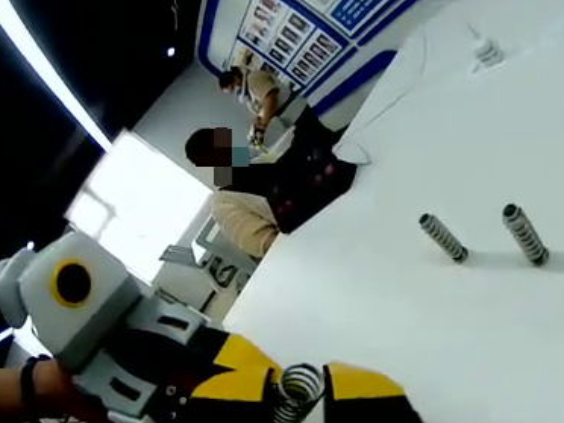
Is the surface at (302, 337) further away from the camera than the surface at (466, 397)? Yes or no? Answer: yes
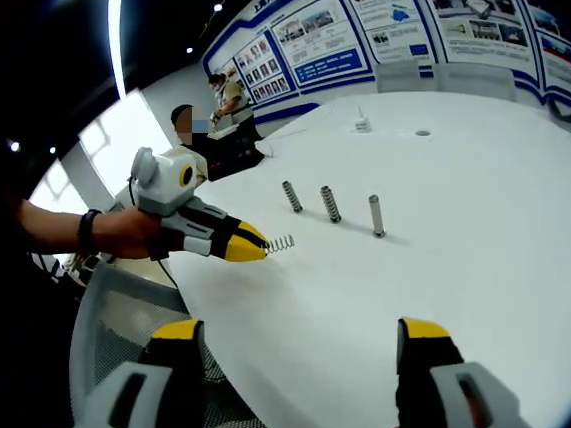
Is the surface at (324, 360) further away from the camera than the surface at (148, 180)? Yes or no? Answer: no
